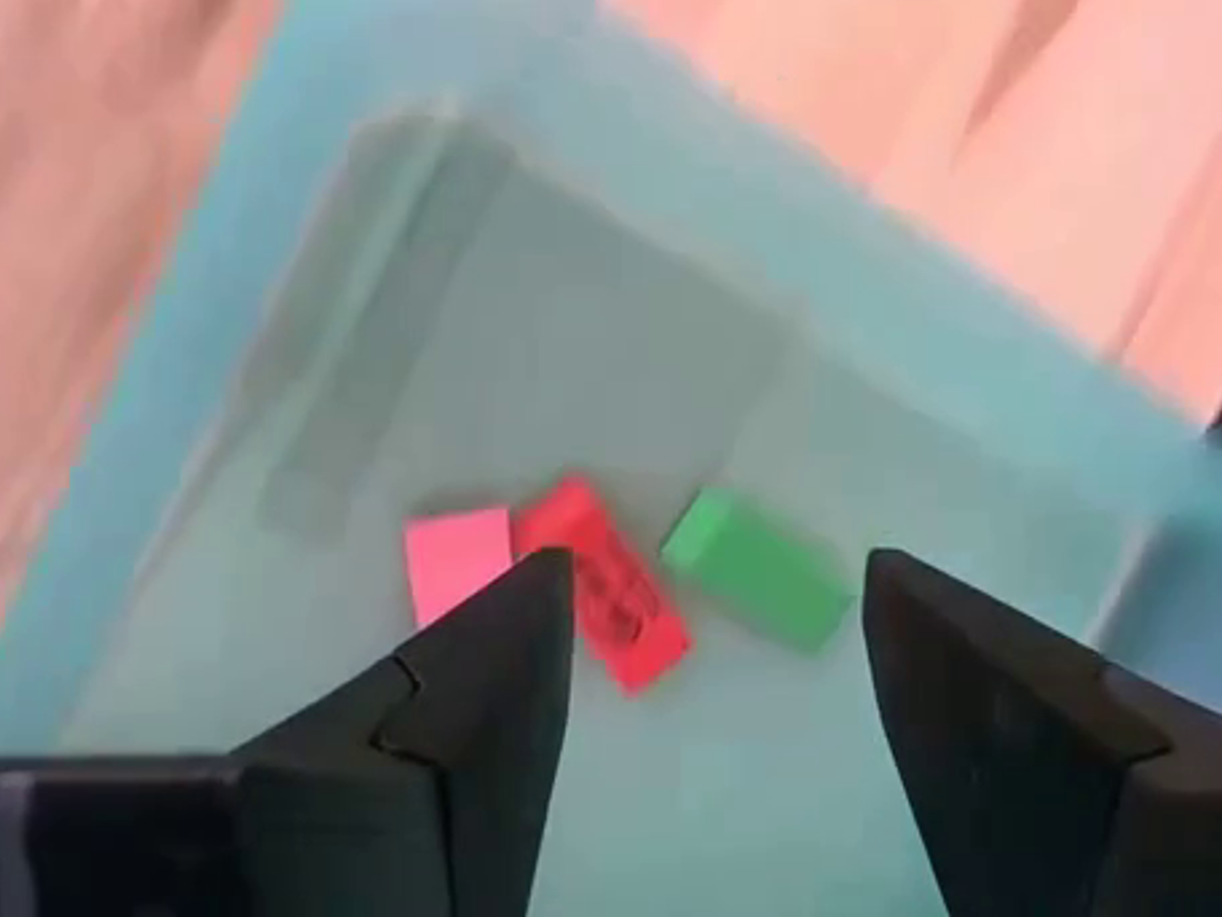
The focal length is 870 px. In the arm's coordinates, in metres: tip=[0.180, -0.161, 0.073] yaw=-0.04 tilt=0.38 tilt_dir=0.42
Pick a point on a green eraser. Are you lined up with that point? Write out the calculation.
Green eraser: at (730, 551)
Where the gripper would land: (560, 458)
Error right in the picture ≈ 0.040 m
Error up in the picture ≈ -0.024 m
Picture right, in the arm's axes = (cos(yaw), sin(yaw)) = (cos(-0.04), sin(-0.04)) = (0.999, -0.040)
Picture up, in the arm's axes = (-sin(yaw), cos(yaw)) = (0.040, 0.999)
Move = error right × picture right + error up × picture up = 0.040 × (0.999, -0.040) + (-0.024) × (0.040, 0.999) = (0.039, -0.026) m
Goal = tip + move = (0.180, -0.161) + (0.039, -0.026) = (0.219, -0.187) m
Distance to move = √(0.039² + (-0.026)²) = 0.047 m
Lined up (within 0.02 m)? 0.047 ≥ 0.02, so no
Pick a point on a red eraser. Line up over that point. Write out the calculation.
Red eraser: at (633, 631)
Where the gripper would land: (560, 458)
Error right in the picture ≈ 0.015 m
Error up in the picture ≈ -0.040 m
Picture right, in the arm's axes = (cos(yaw), sin(yaw)) = (cos(-0.04), sin(-0.04)) = (0.999, -0.040)
Picture up, in the arm's axes = (-sin(yaw), cos(yaw)) = (0.040, 0.999)
Move = error right × picture right + error up × picture up = 0.015 × (0.999, -0.040) + (-0.040) × (0.040, 0.999) = (0.013, -0.041) m
Goal = tip + move = (0.180, -0.161) + (0.013, -0.041) = (0.193, -0.202) m
Distance to move = √(0.013² + (-0.041)²) = 0.043 m
Already lined up (within 0.02 m)? 0.043 ≥ 0.02, so no
